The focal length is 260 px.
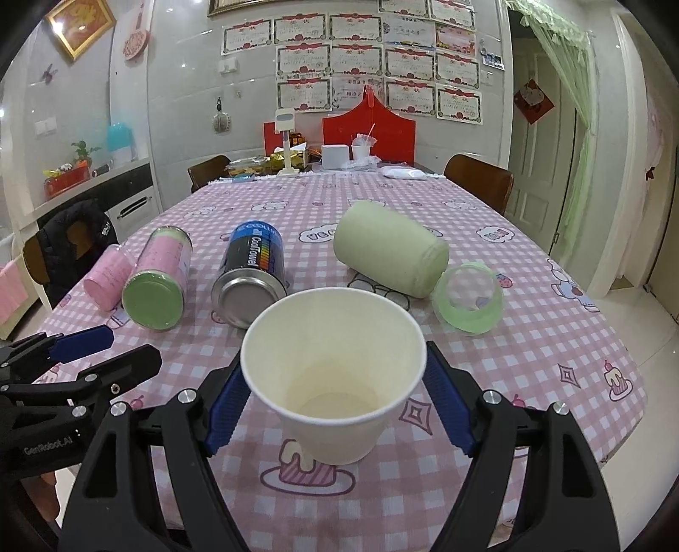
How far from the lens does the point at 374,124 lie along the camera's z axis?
987 mm

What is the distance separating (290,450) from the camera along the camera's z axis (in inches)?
5.38

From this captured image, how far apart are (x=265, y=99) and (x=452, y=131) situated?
1.00 metres

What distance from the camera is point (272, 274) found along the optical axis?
0.673ft

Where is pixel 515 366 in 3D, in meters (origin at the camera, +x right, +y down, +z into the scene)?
(0.153, 0.076, 0.180)

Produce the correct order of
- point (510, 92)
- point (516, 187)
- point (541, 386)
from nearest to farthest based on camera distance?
1. point (541, 386)
2. point (510, 92)
3. point (516, 187)

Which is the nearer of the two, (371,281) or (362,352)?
(362,352)

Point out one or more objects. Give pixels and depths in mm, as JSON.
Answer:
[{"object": "white paper cup", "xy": [335, 370], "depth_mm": 143}]

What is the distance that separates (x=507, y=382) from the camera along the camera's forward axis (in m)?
0.17

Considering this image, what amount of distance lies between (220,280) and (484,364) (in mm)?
227

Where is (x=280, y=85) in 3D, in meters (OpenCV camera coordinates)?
(-0.295, -0.976, 1.043)

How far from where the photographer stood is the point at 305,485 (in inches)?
4.59

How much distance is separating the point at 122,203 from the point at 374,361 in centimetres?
153.2

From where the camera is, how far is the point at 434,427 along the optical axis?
14.7cm

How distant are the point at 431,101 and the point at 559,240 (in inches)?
61.49

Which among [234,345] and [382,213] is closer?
[234,345]

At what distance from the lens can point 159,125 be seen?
1.09 metres

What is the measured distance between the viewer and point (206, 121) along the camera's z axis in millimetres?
1119
